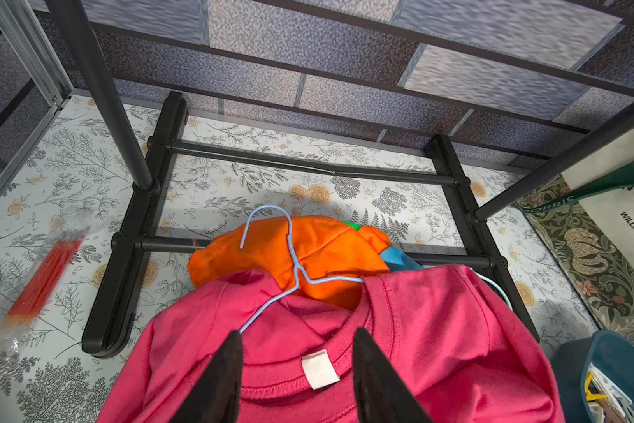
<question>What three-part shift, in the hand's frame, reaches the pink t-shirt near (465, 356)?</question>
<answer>Right: 15.8 centimeters, down: 14.9 centimeters, forward: 8.8 centimeters.</answer>
